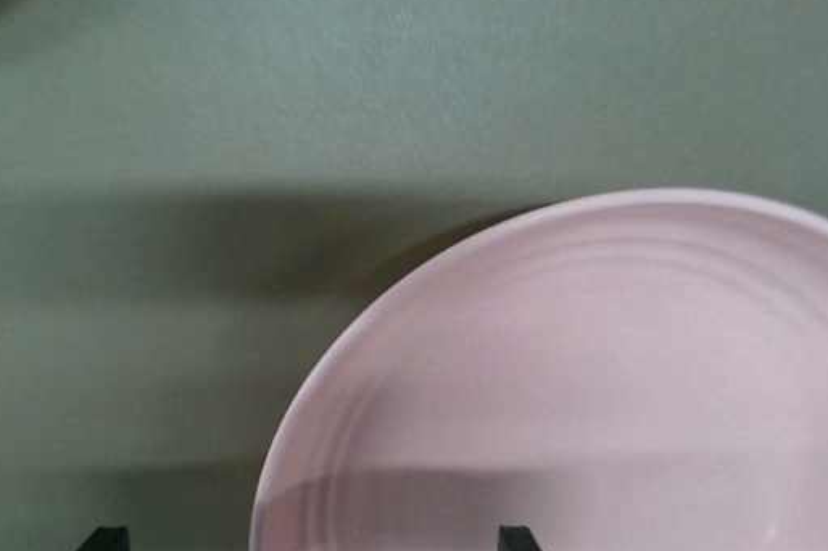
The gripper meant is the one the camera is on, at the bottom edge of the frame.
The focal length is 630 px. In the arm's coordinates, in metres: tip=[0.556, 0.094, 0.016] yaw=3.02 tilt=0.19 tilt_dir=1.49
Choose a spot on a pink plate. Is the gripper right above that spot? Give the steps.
Pink plate: pixel (624, 374)
Spot straight below the gripper: (317, 513)
Offset right in the picture ≈ 0.085 m
Offset up in the picture ≈ 0.039 m
Picture right, in the arm's axes = (cos(yaw), sin(yaw)) = (cos(3.02), sin(3.02)) = (-0.993, 0.121)
Picture up, in the arm's axes = (-sin(yaw), cos(yaw)) = (-0.121, -0.993)
Move = offset right × picture right + offset up × picture up = 0.085 × (-0.993, 0.121) + 0.039 × (-0.121, -0.993) = (-0.089, -0.028) m
Goal = tip + move = (0.556, 0.094) + (-0.089, -0.028) = (0.467, 0.066) m
Length of the move = √((-0.089)² + (-0.028)²) = 0.093 m
Lined up (within 0.02 m)? 0.093 ≥ 0.02, so no
